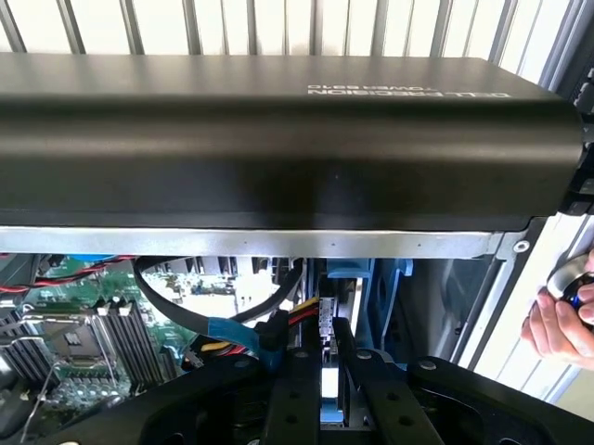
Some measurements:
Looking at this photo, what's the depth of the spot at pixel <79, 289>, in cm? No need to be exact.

Looks like 34 centimeters.

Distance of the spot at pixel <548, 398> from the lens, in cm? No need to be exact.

Around 49 centimeters.

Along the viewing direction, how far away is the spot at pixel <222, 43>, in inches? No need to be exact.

9 inches from the camera.

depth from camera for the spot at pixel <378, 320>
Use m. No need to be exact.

0.21 meters or so.

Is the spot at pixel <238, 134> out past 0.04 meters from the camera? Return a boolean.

True

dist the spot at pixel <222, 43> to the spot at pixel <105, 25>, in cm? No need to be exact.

Around 8 centimeters.

